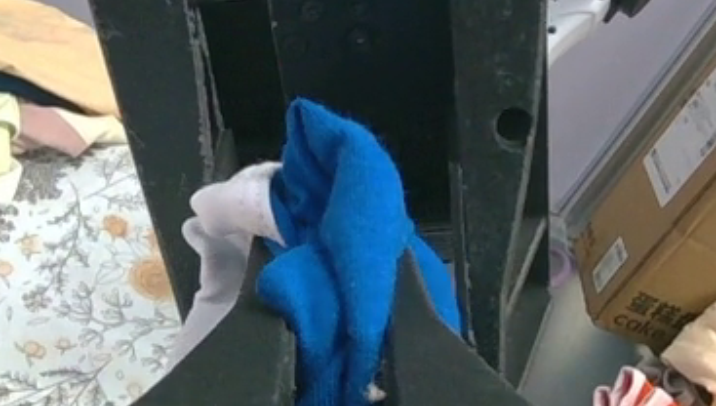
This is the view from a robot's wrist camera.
Q1. Can you tell me whether the spot at column 477, row 260 or the spot at column 646, row 88 is closer to the camera?
A1. The spot at column 477, row 260 is in front.

Q2. Straight-line distance, the spot at column 385, row 246 to the spot at column 646, row 88? [cm]
A2. Looks like 76.2cm.

Q3. I want to know how far the spot at column 385, row 246 is from the camera. [cm]
A3. Maybe 11.0cm.

Q4. Nearer to camera: the spot at column 92, row 192, or the spot at column 517, row 102?
A4. the spot at column 517, row 102

